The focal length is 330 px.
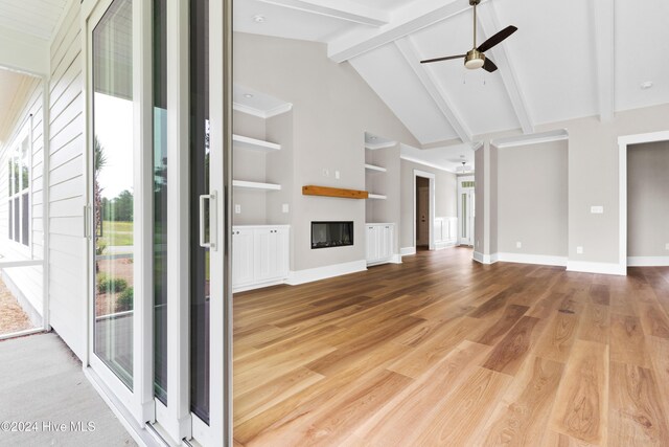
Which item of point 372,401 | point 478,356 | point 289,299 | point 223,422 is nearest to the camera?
point 223,422

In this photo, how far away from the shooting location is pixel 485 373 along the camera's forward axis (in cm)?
193

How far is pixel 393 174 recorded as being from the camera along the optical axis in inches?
264

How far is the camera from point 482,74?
523 cm

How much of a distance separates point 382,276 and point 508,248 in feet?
11.8

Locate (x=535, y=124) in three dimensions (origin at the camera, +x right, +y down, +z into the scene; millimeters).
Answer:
(3753, -1852, 6098)

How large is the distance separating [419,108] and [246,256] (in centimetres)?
449

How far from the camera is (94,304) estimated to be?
1.93 metres

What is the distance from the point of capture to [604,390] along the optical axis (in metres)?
1.73

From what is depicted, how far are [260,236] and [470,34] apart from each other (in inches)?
159

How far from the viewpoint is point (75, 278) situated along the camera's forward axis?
2.22m

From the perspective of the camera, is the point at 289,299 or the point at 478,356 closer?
the point at 478,356

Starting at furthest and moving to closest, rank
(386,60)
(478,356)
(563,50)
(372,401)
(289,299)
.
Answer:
(386,60)
(563,50)
(289,299)
(478,356)
(372,401)

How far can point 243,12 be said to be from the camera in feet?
12.0

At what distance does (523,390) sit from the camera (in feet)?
5.66

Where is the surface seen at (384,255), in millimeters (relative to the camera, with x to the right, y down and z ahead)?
(985, 643, 6488)

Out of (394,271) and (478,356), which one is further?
(394,271)

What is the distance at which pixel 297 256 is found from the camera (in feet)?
14.9

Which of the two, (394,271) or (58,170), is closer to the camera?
(58,170)

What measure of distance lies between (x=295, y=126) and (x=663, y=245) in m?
7.20

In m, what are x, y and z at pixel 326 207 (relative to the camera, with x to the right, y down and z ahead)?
(-0.12, -0.24, 5.00)

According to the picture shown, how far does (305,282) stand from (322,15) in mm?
3474

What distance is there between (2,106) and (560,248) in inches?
376
